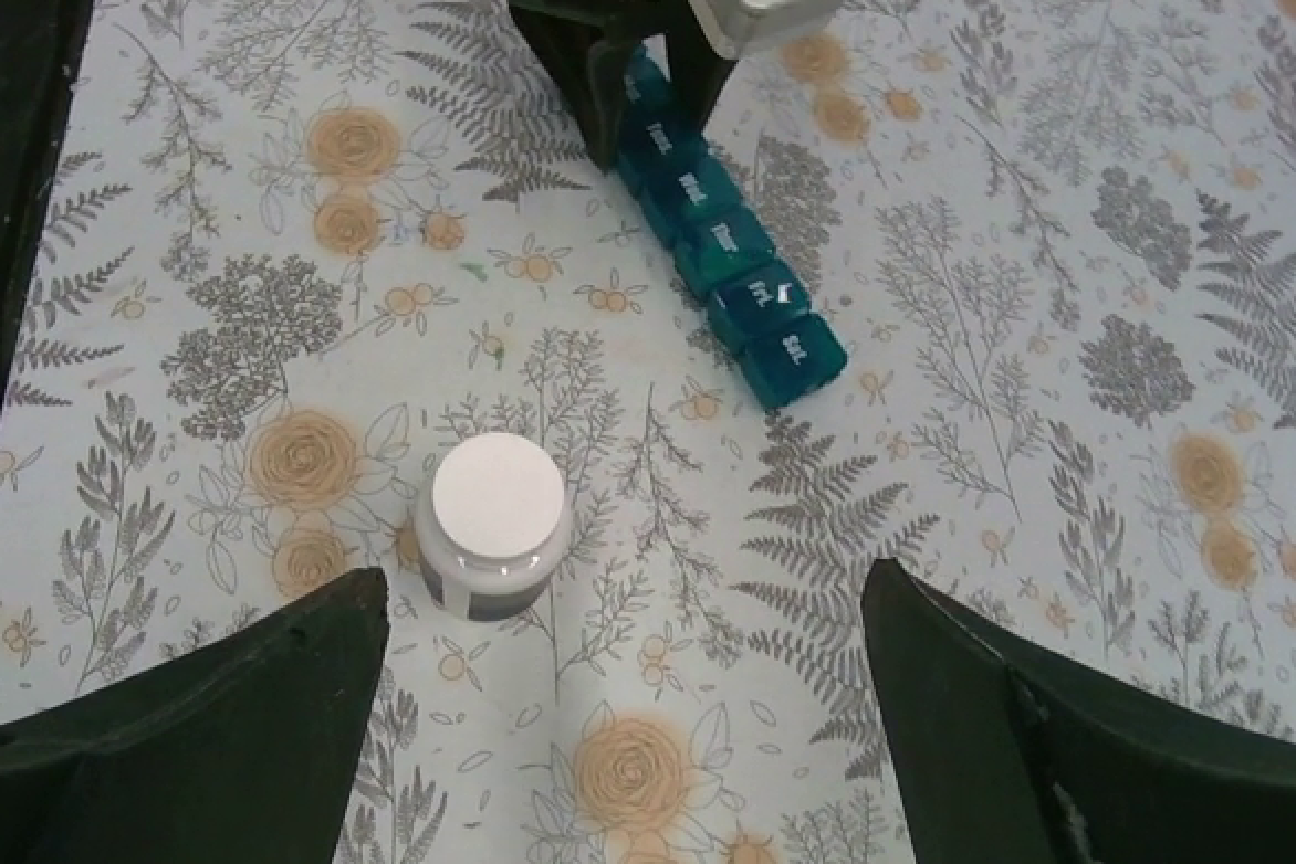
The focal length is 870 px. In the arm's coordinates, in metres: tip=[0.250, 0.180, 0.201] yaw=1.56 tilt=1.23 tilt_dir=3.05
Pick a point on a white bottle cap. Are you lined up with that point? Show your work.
White bottle cap: at (496, 489)
Spot straight below the gripper: (522, 697)
Offset right in the image ≈ -0.018 m
Offset up in the image ≈ 0.051 m
Image right, in the arm's axes = (cos(yaw), sin(yaw)) = (cos(1.56), sin(1.56)) = (0.011, 1.000)
Image up, in the arm's axes = (-sin(yaw), cos(yaw)) = (-1.000, 0.011)
Move = offset right × image right + offset up × image up = -0.018 × (0.011, 1.000) + 0.051 × (-1.000, 0.011) = (-0.051, -0.017) m
New position = tip + move = (0.250, 0.180) + (-0.051, -0.017) = (0.199, 0.163) m
Length of the move = √((-0.051)² + (-0.017)²) = 0.054 m
Lined up (within 0.02 m)? 0.054 ≥ 0.02, so no
